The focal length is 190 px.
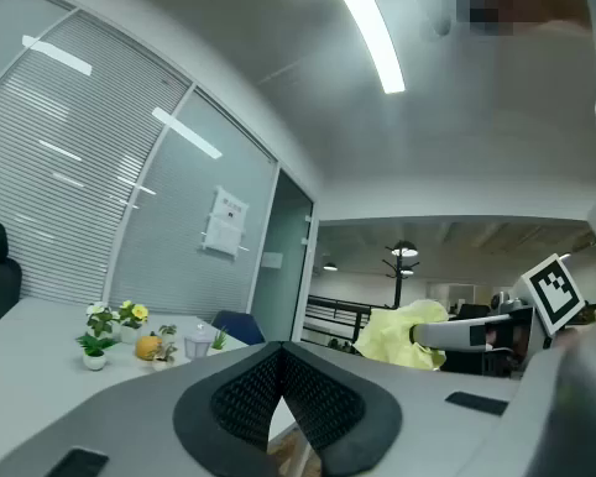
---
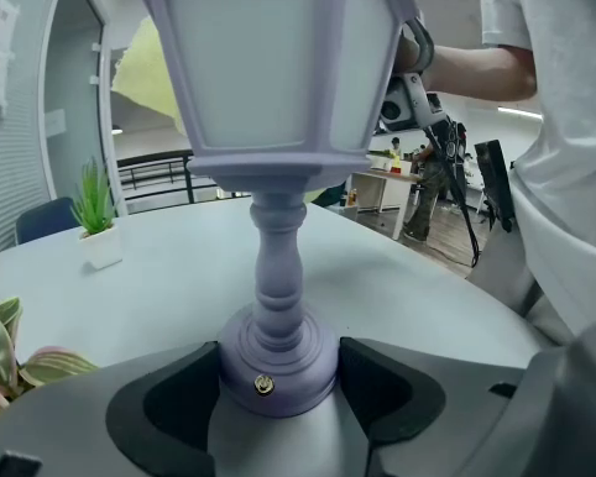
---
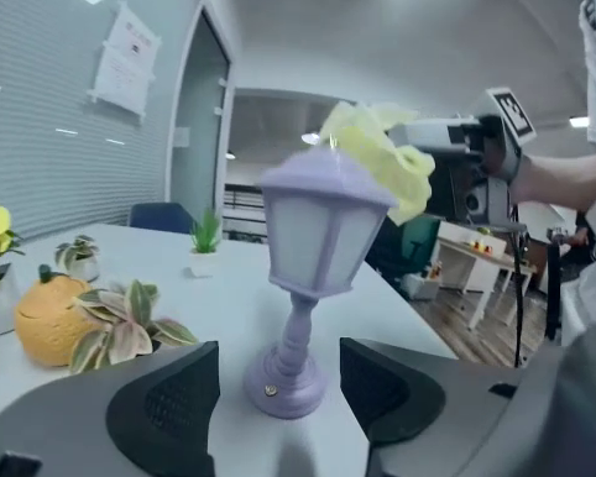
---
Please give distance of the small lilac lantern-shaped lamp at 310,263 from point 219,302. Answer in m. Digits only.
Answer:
0.213
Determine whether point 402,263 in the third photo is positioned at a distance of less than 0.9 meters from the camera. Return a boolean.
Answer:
false
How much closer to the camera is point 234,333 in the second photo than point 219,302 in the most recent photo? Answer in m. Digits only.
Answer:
0.159
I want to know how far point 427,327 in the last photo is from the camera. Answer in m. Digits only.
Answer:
0.266
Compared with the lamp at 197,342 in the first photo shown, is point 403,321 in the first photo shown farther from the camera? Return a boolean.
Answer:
false
